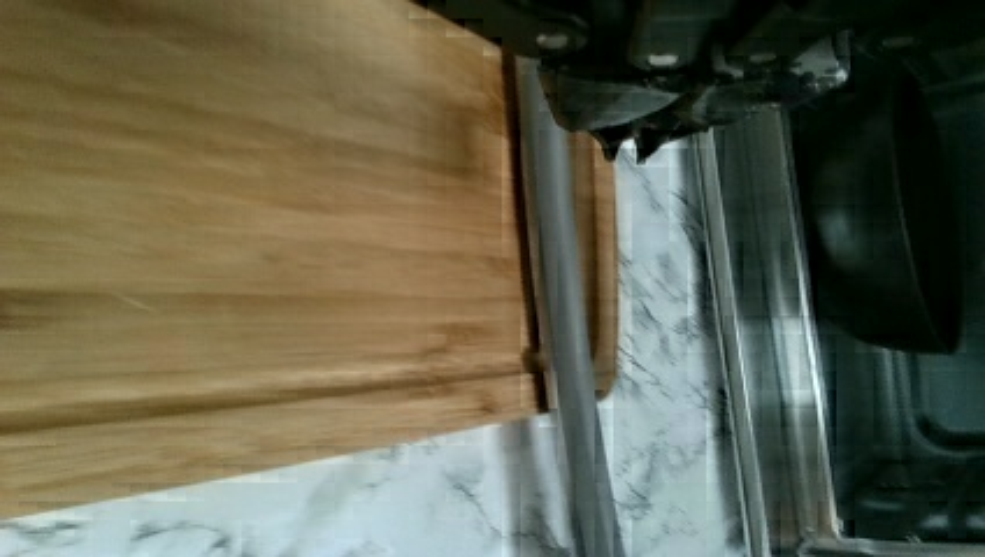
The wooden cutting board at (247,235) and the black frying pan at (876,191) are 30.8 centimeters apart.
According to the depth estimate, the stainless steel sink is 44.7 centimeters from the camera.
